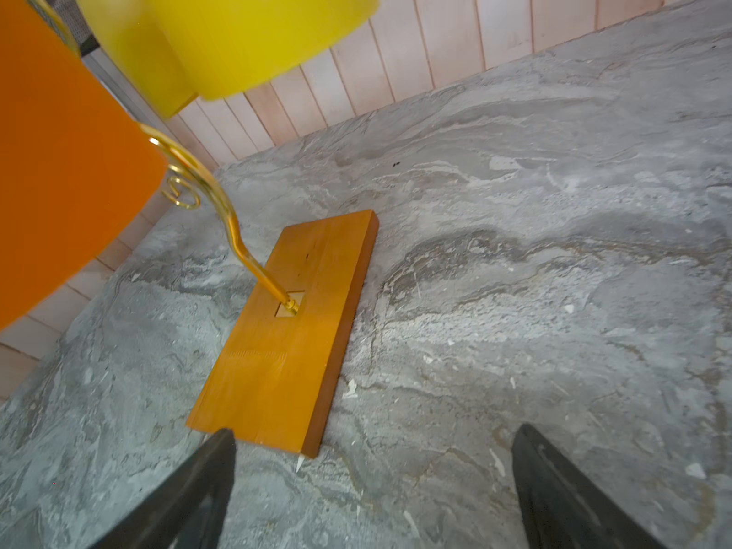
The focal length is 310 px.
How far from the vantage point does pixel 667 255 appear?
0.19m

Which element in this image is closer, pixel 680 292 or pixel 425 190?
pixel 680 292

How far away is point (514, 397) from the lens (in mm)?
181

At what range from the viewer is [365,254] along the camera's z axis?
29.9 centimetres

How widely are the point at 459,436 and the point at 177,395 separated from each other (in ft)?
0.92

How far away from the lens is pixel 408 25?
44.8 cm

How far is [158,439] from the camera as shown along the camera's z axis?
0.29 m

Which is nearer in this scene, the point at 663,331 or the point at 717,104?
the point at 663,331

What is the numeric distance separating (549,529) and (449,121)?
16.37 inches

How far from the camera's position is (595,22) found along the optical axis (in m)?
0.38

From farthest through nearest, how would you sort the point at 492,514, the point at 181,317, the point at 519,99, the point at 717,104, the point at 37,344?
the point at 37,344 → the point at 181,317 → the point at 519,99 → the point at 717,104 → the point at 492,514

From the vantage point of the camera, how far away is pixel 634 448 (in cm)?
14.6

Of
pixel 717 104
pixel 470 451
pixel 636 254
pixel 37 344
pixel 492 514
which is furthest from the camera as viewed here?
pixel 37 344

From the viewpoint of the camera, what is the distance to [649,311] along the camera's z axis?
0.18 meters

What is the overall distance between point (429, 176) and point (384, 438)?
26.0 centimetres

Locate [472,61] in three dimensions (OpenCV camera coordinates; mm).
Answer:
(161, -300, 456)

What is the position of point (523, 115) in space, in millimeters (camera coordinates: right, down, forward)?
(178, -168, 340)

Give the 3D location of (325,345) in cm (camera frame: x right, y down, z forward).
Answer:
(-3.1, 5.1, 24.0)

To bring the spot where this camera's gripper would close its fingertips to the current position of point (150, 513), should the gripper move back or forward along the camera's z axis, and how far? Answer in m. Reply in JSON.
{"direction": "back", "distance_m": 0.030}

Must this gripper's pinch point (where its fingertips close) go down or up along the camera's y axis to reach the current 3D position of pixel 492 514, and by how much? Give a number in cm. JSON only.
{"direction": "down", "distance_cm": 6.3}

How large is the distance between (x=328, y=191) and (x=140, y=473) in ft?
1.14

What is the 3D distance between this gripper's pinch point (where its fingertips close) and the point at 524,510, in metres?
0.05

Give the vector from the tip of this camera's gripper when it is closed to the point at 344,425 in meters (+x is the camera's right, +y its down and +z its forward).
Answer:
(-0.018, 0.049, 0.122)

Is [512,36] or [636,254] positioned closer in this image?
[636,254]

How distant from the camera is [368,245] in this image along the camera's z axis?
305 millimetres

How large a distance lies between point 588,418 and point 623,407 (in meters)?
0.02

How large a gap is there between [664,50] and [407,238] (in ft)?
1.04
